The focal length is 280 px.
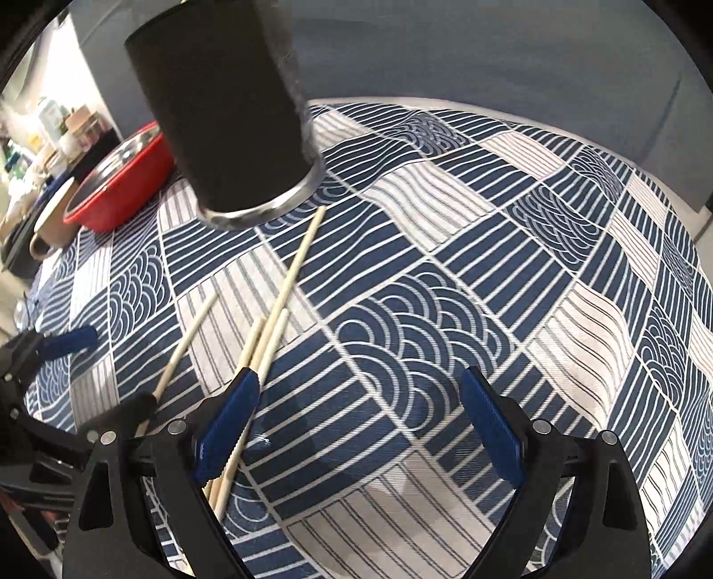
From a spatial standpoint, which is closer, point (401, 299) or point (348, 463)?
point (348, 463)

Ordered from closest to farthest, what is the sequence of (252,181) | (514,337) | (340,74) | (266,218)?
1. (514,337)
2. (252,181)
3. (266,218)
4. (340,74)

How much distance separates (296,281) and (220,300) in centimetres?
5.0

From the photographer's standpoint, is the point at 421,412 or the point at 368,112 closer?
the point at 421,412

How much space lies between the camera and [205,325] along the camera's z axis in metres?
0.146

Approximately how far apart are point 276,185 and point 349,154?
0.271ft

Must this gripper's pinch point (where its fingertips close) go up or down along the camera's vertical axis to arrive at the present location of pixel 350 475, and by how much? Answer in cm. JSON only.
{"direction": "down", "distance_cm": 4.2}

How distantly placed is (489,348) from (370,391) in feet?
0.208

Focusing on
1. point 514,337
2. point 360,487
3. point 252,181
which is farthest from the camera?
point 252,181

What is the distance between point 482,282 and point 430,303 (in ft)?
0.118

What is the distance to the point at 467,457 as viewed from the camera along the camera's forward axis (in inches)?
4.00

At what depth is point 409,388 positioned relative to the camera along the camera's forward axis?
0.397 ft

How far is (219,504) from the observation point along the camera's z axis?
0.094 metres

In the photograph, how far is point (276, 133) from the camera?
0.144 m

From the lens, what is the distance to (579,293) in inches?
5.31

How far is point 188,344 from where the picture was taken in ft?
0.460

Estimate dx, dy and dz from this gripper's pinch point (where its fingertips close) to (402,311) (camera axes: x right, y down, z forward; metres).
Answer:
(0.023, -0.029, 0.011)

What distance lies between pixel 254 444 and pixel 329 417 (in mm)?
40

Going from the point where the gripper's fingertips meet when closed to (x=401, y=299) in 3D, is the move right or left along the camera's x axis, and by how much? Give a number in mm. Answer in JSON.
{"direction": "right", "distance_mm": 23}

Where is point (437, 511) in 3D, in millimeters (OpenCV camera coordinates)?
(36, 96, 90)

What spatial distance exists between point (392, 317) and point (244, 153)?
0.132 m

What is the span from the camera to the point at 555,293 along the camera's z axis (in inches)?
5.41

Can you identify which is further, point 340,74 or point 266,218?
point 340,74

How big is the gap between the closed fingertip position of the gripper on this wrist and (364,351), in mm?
11

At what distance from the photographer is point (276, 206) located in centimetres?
18.3

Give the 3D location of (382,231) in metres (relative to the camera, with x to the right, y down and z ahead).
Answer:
(0.017, -0.041, 0.169)

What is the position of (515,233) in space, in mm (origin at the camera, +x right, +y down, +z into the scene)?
(110, -44, 162)
